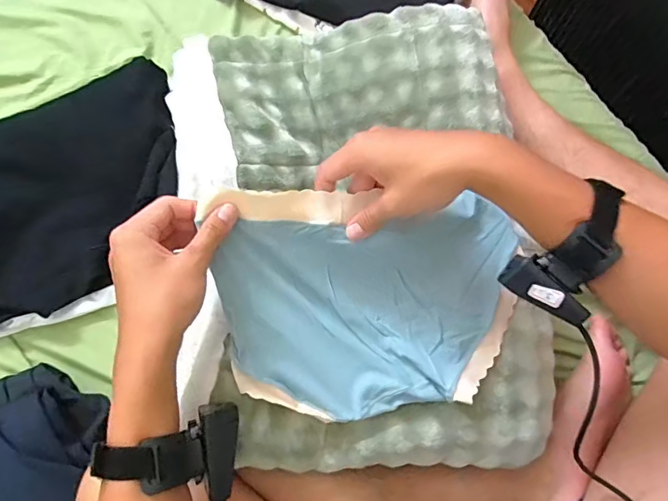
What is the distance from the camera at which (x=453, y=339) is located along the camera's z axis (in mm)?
491

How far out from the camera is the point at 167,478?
350mm

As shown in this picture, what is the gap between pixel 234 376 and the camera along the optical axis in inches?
17.46

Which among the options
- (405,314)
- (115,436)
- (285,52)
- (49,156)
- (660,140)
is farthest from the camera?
(660,140)

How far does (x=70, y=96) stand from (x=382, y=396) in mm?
578

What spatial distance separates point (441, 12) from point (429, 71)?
0.076 meters

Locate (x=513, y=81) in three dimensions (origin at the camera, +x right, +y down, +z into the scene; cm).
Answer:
(25.7, -24.1, 67.8)

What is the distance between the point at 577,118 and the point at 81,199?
28.47 inches

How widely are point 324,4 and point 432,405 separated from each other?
1.876 ft

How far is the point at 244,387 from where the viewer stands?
0.441 metres

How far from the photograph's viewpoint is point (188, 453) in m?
0.374

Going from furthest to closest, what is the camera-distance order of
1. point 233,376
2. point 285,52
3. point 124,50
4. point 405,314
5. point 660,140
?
1. point 660,140
2. point 124,50
3. point 285,52
4. point 405,314
5. point 233,376

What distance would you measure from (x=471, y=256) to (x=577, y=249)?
0.155 meters

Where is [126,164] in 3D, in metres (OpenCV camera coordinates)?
(-0.272, -0.113, 0.645)

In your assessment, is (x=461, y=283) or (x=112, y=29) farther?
(x=112, y=29)

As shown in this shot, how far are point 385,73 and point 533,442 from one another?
42.7cm

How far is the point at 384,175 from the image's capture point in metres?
0.394

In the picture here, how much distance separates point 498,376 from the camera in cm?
48.5

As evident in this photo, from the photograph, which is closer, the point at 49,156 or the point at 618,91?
the point at 49,156

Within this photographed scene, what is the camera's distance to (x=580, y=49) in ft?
2.837

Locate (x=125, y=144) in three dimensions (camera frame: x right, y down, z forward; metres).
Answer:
(-0.277, -0.142, 0.650)

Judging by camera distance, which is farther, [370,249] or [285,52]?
[285,52]

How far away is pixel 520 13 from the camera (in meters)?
0.773
